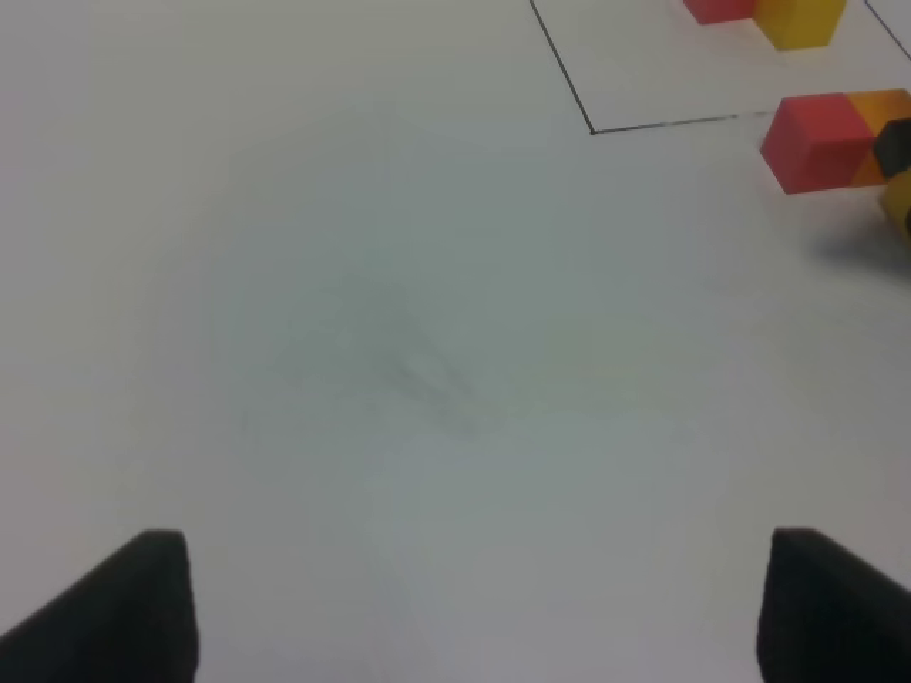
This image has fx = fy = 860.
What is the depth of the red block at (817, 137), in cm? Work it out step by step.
Real size ≈ 4.3 cm
Edge pixels: (812, 95), (824, 188)
Size in the image = √((824 − 812)² + (188 − 95)²) = 94 px
Depth = focal length × real size / size in the image = 860 × 4.3 / 94 = 39.3 cm
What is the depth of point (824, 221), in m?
0.390
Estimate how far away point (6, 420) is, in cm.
30.5
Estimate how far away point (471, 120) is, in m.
0.418
